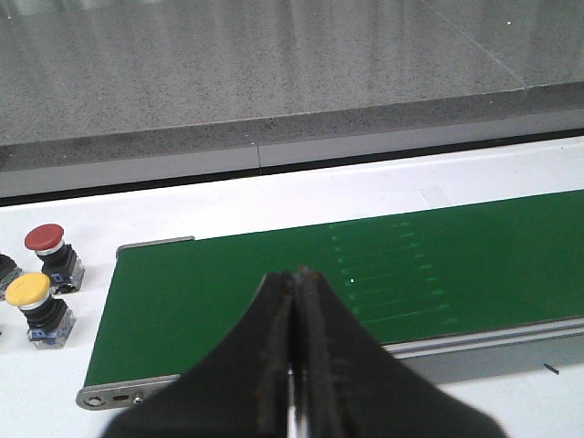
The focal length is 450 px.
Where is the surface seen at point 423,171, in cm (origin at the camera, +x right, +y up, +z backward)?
(19.0, 4.0, -65.1)

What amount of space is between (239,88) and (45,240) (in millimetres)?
342

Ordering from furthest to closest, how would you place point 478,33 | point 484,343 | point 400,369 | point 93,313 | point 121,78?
point 478,33, point 121,78, point 93,313, point 484,343, point 400,369

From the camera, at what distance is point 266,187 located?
2.095 ft

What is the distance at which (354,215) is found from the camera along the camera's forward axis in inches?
22.90

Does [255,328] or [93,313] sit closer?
[255,328]

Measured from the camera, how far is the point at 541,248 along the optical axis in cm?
42.1

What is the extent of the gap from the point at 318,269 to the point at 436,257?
111 millimetres

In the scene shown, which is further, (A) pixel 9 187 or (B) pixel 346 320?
(A) pixel 9 187

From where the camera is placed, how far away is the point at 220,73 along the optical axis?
2.373 feet

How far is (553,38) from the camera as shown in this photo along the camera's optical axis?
754 millimetres

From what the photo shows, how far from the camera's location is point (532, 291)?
38.3 centimetres

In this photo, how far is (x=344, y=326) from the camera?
0.285 ft

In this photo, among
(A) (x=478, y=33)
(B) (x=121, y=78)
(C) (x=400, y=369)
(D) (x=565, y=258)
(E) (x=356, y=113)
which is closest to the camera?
(C) (x=400, y=369)

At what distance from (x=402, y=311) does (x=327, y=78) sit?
0.419 meters

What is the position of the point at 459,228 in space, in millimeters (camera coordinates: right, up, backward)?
(167, -30, -450)

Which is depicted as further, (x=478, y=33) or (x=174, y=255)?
(x=478, y=33)

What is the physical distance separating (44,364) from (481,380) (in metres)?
0.406

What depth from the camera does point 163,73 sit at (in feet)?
2.417

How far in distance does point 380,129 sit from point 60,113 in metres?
0.455

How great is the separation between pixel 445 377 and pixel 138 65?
0.670m

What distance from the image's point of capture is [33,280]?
421mm

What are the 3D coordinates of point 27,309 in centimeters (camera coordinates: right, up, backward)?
(-24.2, -10.2, -41.3)
